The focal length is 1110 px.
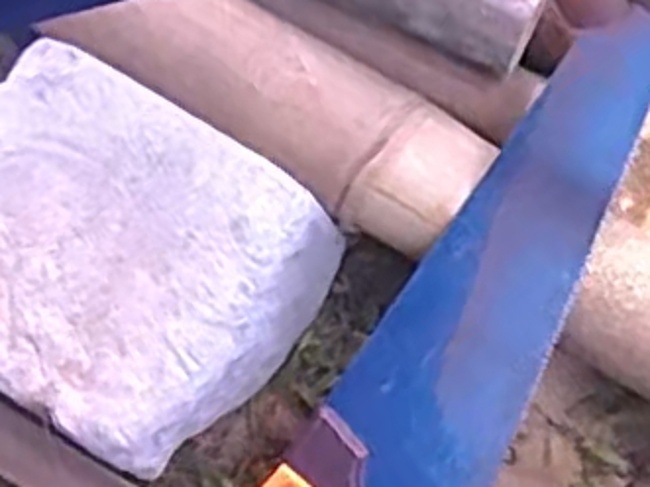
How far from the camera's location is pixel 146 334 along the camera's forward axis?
0.63 m

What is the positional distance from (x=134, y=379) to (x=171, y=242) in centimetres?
8.1

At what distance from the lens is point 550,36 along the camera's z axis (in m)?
0.70

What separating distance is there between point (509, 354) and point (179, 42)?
26.2 centimetres

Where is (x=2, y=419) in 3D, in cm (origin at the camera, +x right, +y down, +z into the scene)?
(-19.9, 10.8, 68.1)

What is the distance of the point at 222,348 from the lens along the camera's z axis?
2.099ft

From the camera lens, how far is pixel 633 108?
637mm

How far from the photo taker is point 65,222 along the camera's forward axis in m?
0.65

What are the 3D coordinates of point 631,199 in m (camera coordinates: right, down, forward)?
(0.198, -0.029, 0.728)

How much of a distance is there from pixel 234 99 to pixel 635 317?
0.26 meters

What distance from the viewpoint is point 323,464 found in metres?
0.64

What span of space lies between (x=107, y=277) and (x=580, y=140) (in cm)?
28.3

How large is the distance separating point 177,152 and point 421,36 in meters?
0.16

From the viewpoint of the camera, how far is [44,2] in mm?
335

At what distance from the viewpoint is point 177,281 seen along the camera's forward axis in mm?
635

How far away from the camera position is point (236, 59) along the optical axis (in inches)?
25.18

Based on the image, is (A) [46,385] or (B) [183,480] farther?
(B) [183,480]

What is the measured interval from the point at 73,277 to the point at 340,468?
190mm

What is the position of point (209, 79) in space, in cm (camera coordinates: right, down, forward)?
(-6.9, -9.7, 65.2)
